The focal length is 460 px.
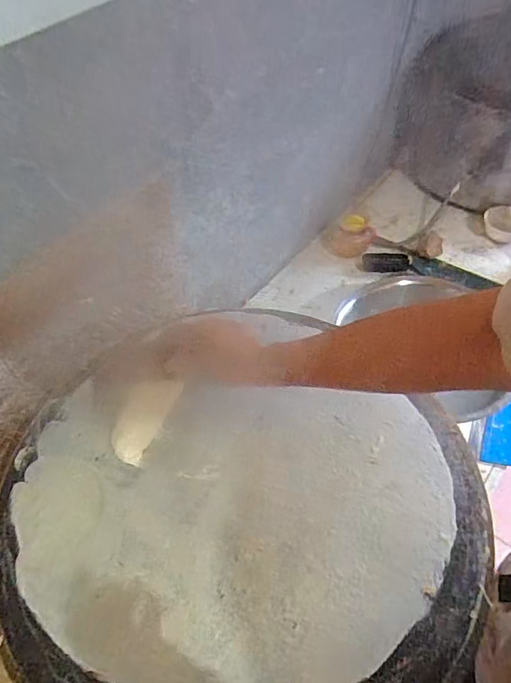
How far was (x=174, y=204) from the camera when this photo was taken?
29.99 inches

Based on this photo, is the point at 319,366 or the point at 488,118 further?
the point at 488,118

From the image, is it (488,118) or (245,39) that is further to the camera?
(488,118)

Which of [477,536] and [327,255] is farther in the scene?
[327,255]

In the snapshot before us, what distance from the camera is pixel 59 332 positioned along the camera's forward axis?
0.67 metres

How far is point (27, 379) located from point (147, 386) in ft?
0.71

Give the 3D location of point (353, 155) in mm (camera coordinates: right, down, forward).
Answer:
(264, -497, 1290)

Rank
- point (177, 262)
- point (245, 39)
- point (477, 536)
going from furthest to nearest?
point (177, 262)
point (245, 39)
point (477, 536)

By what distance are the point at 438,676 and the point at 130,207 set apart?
668mm

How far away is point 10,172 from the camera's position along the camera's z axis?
0.51m

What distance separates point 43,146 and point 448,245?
958 mm

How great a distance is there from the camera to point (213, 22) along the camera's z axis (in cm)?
65.2

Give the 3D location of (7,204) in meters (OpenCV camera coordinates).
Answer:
(-0.284, -0.154, 0.527)

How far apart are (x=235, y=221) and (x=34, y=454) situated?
58.6 centimetres

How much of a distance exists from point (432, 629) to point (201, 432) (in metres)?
0.31

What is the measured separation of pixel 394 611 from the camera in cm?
41.9

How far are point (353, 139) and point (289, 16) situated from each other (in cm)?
44.6

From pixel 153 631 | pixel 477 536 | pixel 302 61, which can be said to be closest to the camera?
pixel 153 631

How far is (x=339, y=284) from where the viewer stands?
113.0 cm

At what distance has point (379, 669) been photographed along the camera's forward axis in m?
0.39

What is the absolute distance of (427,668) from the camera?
391 mm

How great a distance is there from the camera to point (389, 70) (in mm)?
1174

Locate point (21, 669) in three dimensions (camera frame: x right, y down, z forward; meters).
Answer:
(-0.222, 0.311, 0.401)
